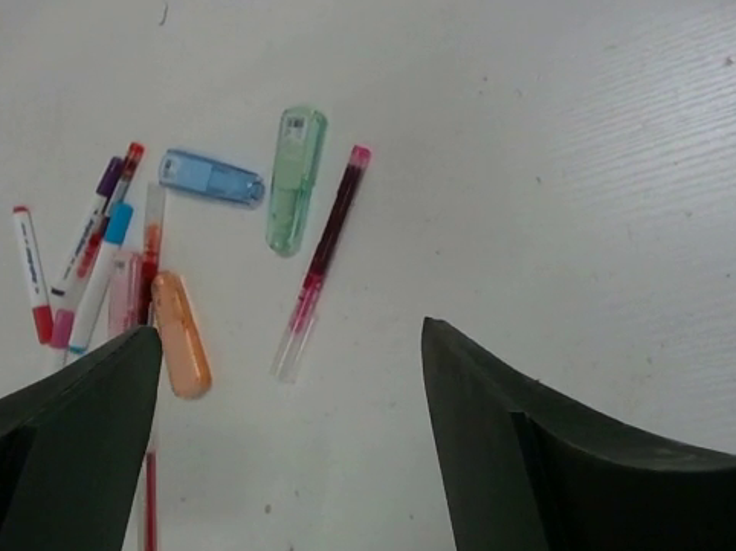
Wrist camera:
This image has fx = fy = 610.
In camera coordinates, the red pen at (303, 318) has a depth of 35 centimetres.
